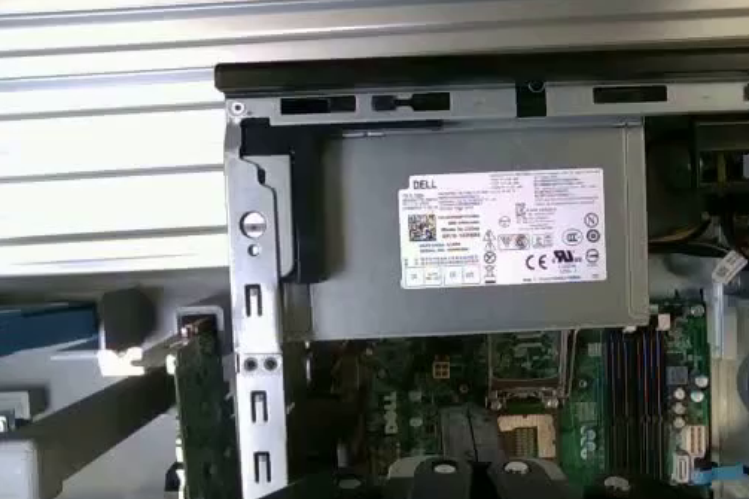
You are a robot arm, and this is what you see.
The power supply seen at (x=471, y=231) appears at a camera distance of 0.222 metres.
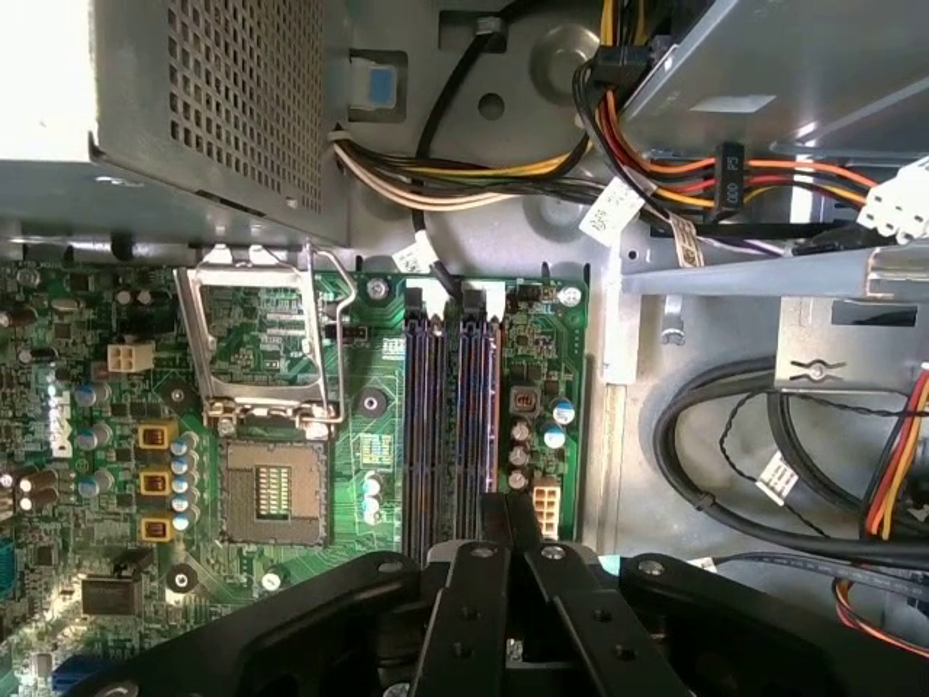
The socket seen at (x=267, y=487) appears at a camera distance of 0.224 metres.
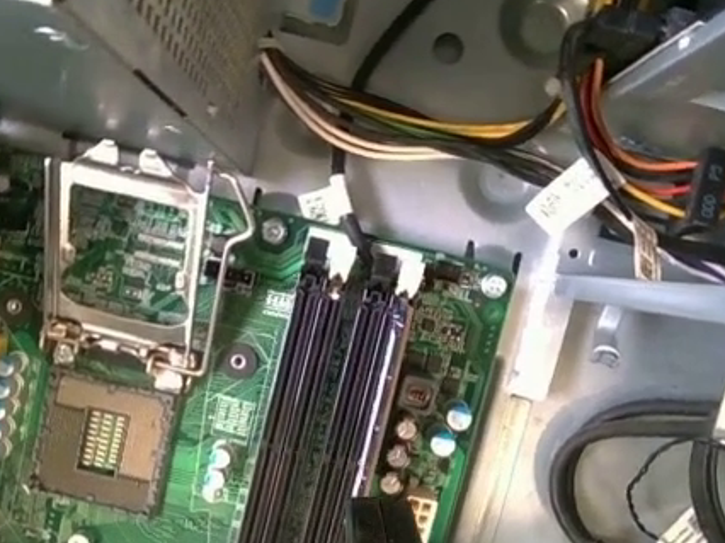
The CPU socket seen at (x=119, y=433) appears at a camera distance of 0.222 metres.
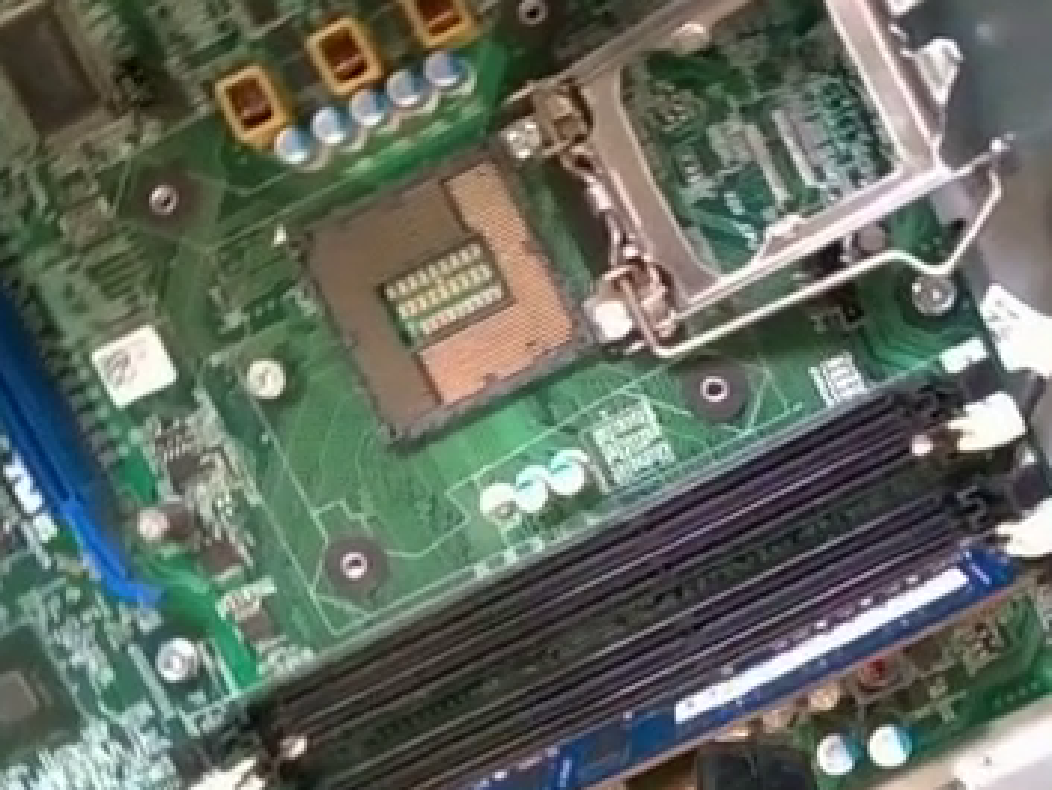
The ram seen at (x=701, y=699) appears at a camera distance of 0.203 metres.
